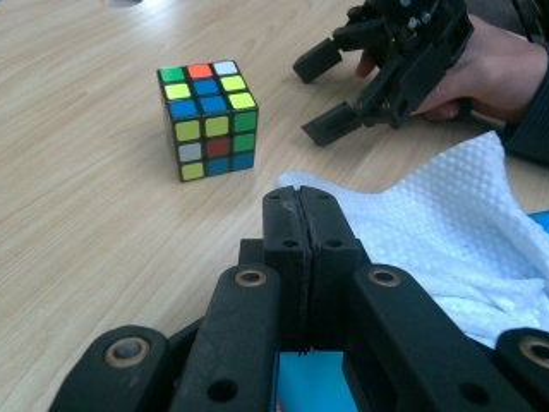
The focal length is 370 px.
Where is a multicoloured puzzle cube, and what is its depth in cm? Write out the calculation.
Position in the image: (211, 107)
Opposite edges: (202, 64), (223, 172)
Size in pixels = √((223 - 202)² + (172 - 64)²) = 110 px
Physical size ≈ 7.5 cm
Distance = focal length · physical size / size in pixels = 370 · 7.5 / 110 = 25.2 cm
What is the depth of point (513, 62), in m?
0.26
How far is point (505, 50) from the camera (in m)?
0.27
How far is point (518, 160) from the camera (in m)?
0.31
